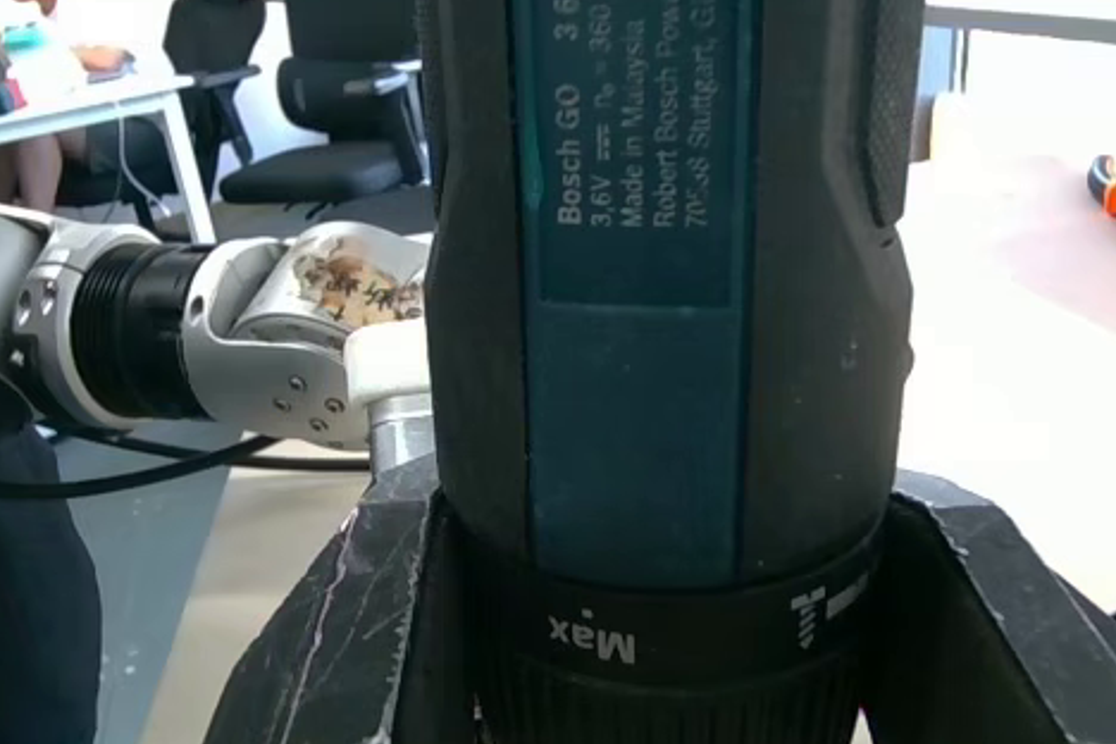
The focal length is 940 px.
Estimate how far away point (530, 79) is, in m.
0.06
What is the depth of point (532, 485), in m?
0.07
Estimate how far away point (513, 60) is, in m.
0.06
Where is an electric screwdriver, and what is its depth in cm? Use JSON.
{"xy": [673, 1], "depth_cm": 5.8}
